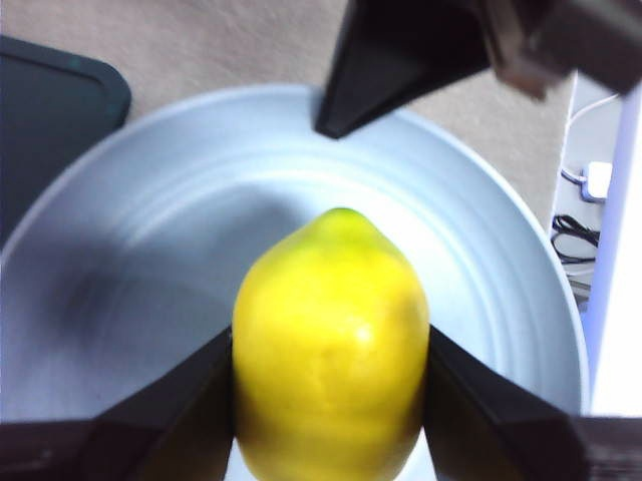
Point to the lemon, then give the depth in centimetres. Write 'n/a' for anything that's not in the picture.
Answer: x=331, y=352, 9.8 cm
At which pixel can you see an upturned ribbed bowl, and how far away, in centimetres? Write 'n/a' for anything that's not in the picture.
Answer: n/a
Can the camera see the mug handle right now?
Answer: no
